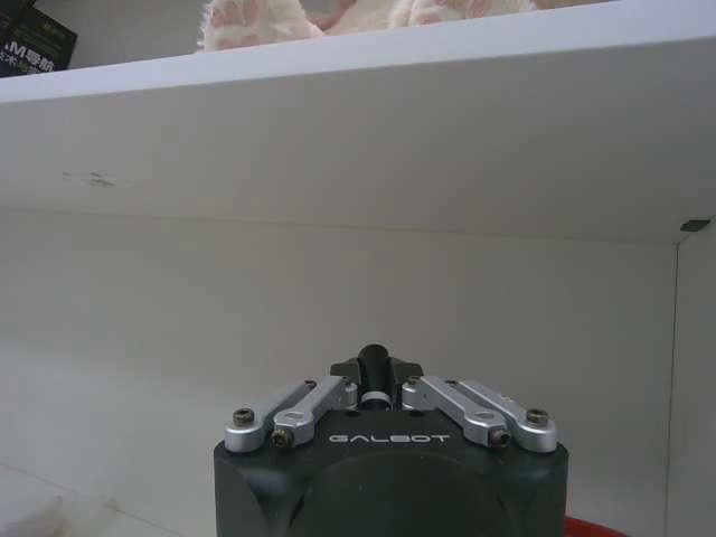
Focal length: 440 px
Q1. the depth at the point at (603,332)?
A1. 33.6 centimeters

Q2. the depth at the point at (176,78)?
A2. 21.6 centimeters

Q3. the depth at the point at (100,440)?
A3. 49.0 centimeters

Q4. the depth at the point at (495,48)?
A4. 15.9 centimeters

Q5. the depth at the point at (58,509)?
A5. 42.5 centimeters

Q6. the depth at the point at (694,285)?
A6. 29.2 centimeters

